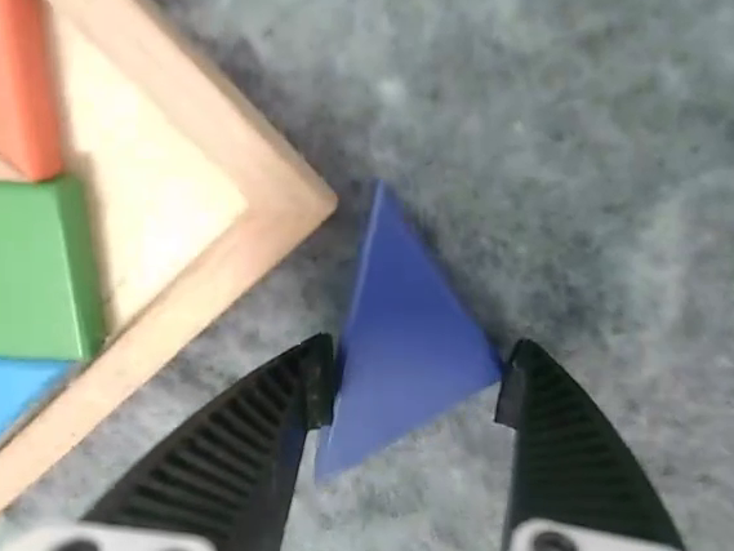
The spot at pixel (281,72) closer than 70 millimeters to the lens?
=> no
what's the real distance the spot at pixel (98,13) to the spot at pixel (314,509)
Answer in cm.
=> 11.5 centimeters
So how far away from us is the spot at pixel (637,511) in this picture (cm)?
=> 8.1 centimeters
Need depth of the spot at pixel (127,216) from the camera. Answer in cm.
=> 11.5 centimeters
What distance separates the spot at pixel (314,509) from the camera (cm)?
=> 14.3 centimeters
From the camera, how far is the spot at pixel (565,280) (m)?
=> 0.116 meters
